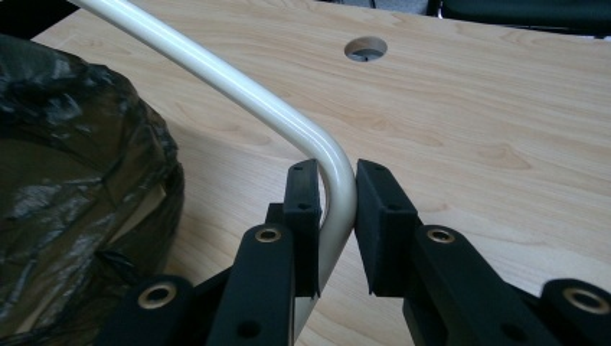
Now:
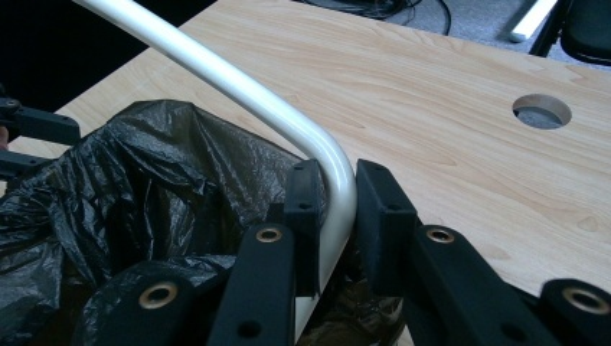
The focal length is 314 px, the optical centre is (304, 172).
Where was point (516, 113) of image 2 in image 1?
[352, 53]
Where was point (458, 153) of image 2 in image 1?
[294, 87]
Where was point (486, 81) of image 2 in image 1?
[328, 31]
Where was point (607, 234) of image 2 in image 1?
[390, 130]
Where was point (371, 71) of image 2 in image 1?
[237, 33]
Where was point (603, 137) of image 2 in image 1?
[405, 63]
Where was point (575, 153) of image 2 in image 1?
[383, 76]
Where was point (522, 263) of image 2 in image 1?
hidden
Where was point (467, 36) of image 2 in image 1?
hidden
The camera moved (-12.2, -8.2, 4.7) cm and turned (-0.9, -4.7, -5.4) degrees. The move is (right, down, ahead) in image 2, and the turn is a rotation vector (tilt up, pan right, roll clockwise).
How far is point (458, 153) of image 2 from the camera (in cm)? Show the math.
Match in image 1: (294, 87)
Lens distortion: small
Without the rotation = (294, 87) rotated by (0.9, 4.7, 5.4) degrees = (328, 82)
Disparity in x = 328 - 458 = -130 px
Pixels from centre = 328 - 304 = 24 px
Depth = (focal length * move right - pixels from centre * move ahead) / disparity = (314 * (-12.2) - 24 * 4.7) / (-130) = (-3830.8 - 112.8) / (-130) = -3943.6 / (-130) = 30.3 cm
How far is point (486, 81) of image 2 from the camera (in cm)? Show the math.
Match in image 1: (328, 31)
Lens distortion: small
Without the rotation = (328, 31) rotated by (0.9, 4.7, 5.4) degrees = (368, 28)
Disparity in x = 368 - 486 = -118 px
Pixels from centre = 368 - 304 = 64 px
Depth = (focal length * move right - pixels from centre * move ahead) / disparity = (314 * (-12.2) - 64 * 4.7) / (-118) = (-3830.8 - 300.8) / (-118) = -4131.6 / (-118) = 35.0 cm
